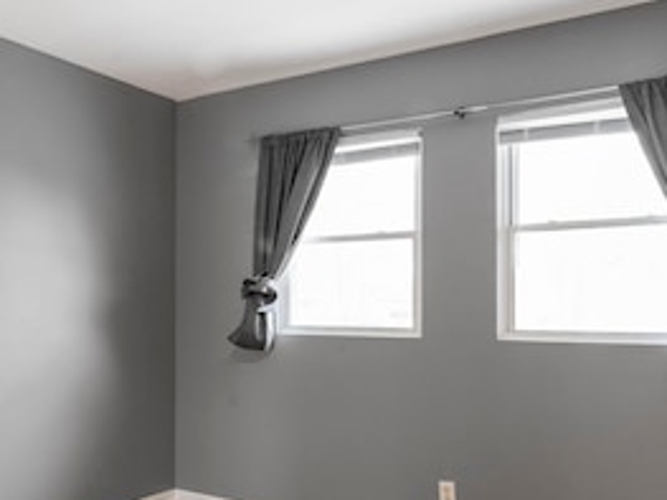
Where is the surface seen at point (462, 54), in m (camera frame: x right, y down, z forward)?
(0.64, -0.96, 3.74)

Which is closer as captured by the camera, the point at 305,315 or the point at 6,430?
the point at 6,430

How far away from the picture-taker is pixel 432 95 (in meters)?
3.80

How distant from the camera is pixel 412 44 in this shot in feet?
12.6

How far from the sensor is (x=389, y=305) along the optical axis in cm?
390

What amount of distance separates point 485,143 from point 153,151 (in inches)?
82.5

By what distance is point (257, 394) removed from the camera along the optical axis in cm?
415

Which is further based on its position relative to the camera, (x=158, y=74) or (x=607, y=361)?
(x=158, y=74)

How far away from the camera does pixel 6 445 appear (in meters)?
3.40

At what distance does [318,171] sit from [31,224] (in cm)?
160

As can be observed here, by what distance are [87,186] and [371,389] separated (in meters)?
2.00

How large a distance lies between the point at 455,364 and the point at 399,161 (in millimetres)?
1180

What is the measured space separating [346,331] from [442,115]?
1.26 m

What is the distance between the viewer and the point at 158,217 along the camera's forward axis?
447 centimetres

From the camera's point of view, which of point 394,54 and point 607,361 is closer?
point 607,361

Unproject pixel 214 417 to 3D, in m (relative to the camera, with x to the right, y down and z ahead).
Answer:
(-0.77, 1.08, 4.28)

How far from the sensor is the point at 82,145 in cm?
400

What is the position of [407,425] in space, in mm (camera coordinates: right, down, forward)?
(382, 948, 3664)

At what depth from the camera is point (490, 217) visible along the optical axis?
11.7 ft

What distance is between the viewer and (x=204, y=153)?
4.55m

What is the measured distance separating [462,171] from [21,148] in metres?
2.30
